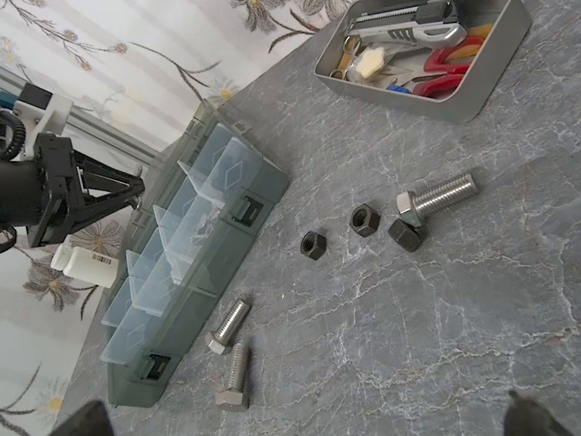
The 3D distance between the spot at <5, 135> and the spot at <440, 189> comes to 15.5 inches.
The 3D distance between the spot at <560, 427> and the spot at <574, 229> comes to 6.1 inches.
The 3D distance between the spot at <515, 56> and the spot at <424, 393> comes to 8.5 inches.
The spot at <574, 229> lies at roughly 7.9 inches from the camera.
